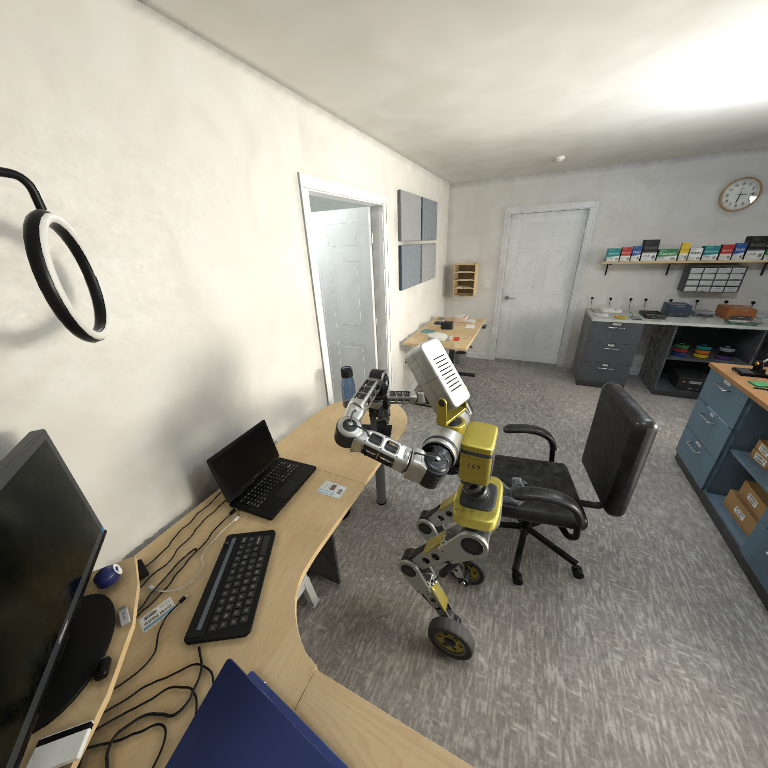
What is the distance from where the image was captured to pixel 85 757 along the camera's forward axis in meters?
0.667

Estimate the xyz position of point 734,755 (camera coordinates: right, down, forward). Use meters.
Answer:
(1.275, 1.352, 1.114)

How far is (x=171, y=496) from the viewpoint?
1247 millimetres

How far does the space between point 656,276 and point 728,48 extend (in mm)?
2934

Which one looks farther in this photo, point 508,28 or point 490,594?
point 490,594

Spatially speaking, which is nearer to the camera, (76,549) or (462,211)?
(76,549)

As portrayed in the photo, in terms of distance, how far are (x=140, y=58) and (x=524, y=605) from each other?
2711 mm

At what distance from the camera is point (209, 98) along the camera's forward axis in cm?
116.0

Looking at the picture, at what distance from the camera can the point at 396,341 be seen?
3221 mm

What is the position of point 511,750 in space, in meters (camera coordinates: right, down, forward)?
(0.477, 1.371, 1.145)

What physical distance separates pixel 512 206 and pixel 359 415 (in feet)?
13.669

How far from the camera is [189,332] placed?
47.96 inches

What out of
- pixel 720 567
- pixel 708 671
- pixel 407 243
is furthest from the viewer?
pixel 407 243

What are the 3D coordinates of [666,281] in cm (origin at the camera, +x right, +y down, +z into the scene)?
(334.4, -121.3, 362.2)

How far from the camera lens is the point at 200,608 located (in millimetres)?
917

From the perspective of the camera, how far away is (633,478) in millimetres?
1348

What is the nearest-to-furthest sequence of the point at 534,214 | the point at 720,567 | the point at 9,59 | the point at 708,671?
the point at 9,59, the point at 708,671, the point at 720,567, the point at 534,214

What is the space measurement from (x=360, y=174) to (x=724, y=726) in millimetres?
3314

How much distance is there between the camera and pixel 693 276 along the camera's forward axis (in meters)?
3.385

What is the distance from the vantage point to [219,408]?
139.2cm

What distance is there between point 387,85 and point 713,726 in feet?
10.054

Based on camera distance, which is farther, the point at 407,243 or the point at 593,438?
the point at 407,243

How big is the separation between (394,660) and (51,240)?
2.001 metres
